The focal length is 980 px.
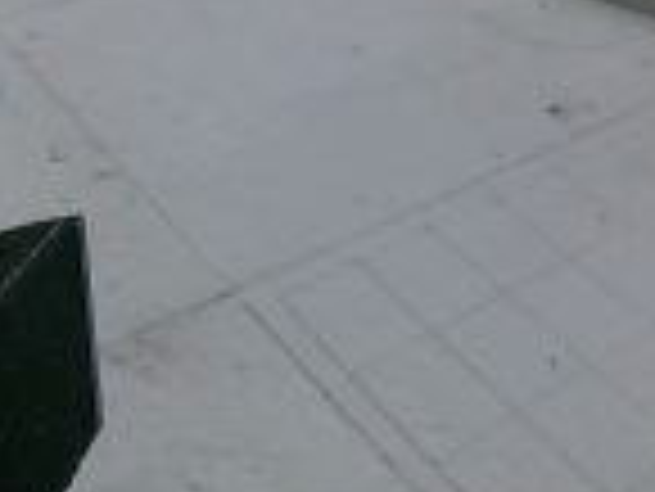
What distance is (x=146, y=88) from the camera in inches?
9.94

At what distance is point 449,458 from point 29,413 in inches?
3.77

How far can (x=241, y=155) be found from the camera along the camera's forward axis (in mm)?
232

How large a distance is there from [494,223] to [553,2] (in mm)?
117

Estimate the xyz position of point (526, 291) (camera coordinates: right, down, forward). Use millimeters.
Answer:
(41, 9, 202)

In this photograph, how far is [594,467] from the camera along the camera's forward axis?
6.63 inches

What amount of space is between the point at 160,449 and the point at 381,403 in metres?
0.040

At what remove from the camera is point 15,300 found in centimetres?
8.7

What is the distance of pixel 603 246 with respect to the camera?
0.705ft

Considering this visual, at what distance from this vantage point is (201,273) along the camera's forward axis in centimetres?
20.1

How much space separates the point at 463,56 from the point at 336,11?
4.2 cm

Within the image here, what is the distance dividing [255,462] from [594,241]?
0.310 ft

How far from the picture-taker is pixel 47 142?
23.2 centimetres

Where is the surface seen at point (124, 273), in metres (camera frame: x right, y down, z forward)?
(-0.041, 0.005, 0.199)

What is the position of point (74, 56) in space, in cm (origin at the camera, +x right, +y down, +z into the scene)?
(-6.7, -5.0, 26.2)

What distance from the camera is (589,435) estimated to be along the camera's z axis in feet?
0.571

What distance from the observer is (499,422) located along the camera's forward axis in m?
0.175

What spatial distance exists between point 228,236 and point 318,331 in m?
0.033
